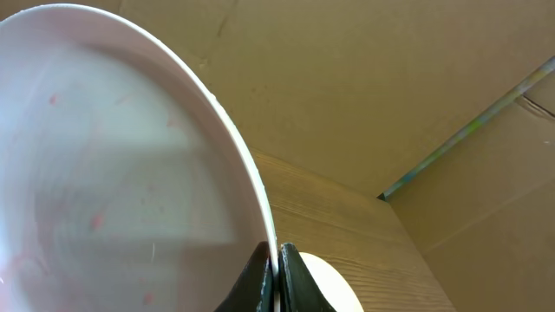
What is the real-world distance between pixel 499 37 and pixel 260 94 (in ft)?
1.699

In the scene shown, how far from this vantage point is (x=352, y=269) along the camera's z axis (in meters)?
0.541

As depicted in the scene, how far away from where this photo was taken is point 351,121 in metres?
0.665

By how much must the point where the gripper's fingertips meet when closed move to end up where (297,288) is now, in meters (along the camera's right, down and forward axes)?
(0.005, -0.005, -0.031)

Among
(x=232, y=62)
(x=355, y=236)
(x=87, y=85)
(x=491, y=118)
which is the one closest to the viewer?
(x=87, y=85)

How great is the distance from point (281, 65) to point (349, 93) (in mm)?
167

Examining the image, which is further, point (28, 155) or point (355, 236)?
point (355, 236)

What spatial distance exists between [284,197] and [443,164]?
0.515m

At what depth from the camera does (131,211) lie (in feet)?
0.440

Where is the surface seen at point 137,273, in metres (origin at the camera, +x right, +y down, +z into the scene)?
(-0.065, 0.056, 0.132)

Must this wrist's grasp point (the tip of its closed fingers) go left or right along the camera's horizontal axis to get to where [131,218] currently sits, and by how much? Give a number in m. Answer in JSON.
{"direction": "left", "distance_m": 0.069}

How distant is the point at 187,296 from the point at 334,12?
0.510 m

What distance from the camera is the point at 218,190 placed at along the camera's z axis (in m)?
0.116

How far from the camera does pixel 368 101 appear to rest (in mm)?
636

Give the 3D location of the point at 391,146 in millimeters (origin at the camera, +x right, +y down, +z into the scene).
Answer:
(308, -23, 743)

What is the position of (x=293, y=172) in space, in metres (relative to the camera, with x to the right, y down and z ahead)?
(0.045, 0.043, 0.679)

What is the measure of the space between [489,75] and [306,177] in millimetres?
489

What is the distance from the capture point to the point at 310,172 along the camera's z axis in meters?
0.734

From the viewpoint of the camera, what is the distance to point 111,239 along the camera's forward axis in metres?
0.137

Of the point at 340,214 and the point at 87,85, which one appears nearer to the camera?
the point at 87,85

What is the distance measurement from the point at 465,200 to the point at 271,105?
0.568 m

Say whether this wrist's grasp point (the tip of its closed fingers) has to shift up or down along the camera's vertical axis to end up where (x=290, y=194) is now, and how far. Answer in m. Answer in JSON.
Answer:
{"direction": "down", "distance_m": 0.050}

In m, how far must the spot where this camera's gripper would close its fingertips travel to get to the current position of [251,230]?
0.016

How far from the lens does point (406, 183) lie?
34.15 inches

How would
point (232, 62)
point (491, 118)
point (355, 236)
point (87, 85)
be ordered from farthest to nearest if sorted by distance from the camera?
point (491, 118) > point (355, 236) > point (232, 62) > point (87, 85)

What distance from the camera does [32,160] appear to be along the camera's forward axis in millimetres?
144

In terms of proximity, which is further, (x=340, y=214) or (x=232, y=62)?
(x=340, y=214)
